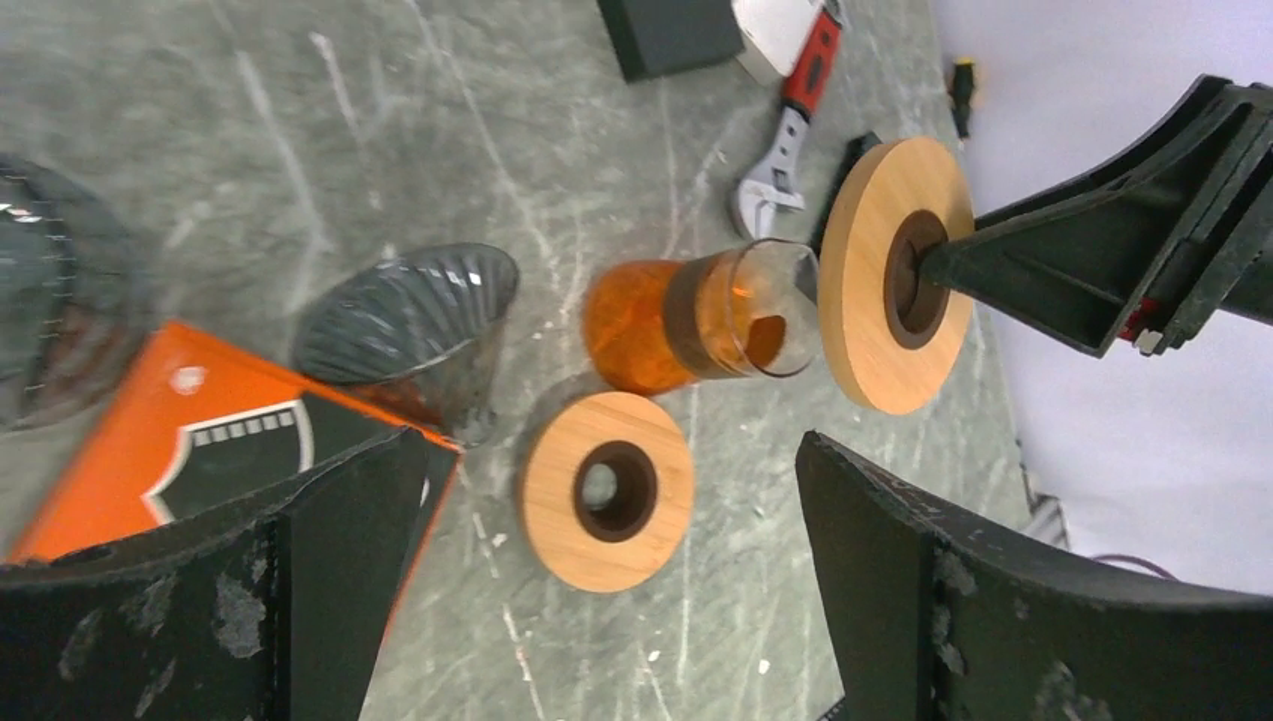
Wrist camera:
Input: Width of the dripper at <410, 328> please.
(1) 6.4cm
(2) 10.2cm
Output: 2
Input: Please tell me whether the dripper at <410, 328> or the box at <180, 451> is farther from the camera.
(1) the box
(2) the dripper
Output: 2
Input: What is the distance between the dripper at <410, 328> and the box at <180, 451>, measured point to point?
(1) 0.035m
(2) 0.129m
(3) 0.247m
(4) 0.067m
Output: 2
